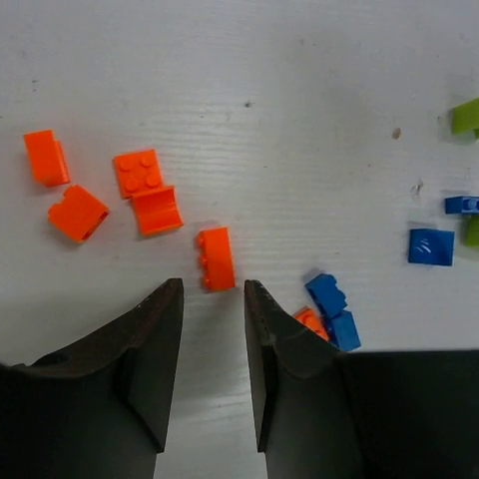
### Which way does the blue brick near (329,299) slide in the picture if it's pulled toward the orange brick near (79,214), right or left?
Left

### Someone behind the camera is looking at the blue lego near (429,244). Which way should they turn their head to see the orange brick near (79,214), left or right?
Left

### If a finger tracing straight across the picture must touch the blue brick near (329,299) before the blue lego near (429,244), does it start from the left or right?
Left

